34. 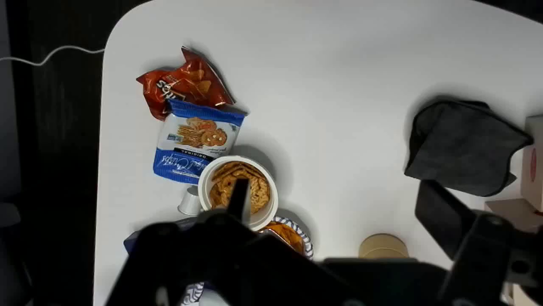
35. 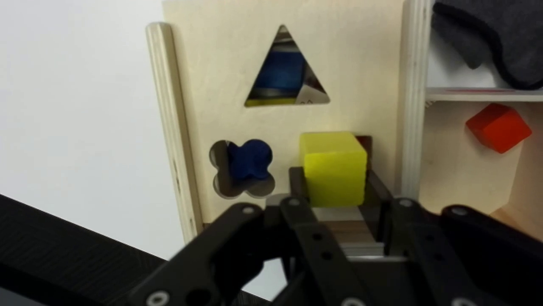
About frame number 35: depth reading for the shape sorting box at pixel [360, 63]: 6.5 inches
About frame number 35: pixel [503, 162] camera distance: 11.7 inches
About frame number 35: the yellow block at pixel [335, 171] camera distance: 6.3 inches
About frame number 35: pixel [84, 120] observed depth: 13.3 inches
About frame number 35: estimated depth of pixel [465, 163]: 11.9 inches
